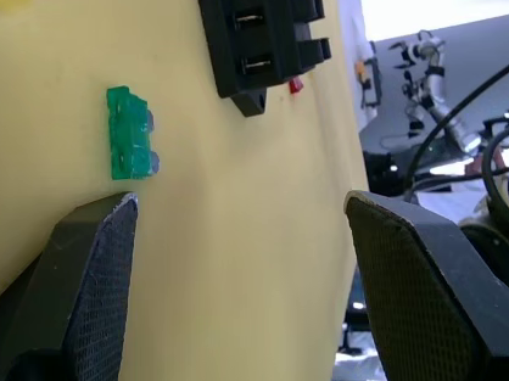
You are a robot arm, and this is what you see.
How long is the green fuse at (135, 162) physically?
It comes to about 0.7 inches.

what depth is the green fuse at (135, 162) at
It's about 3.9 inches away.

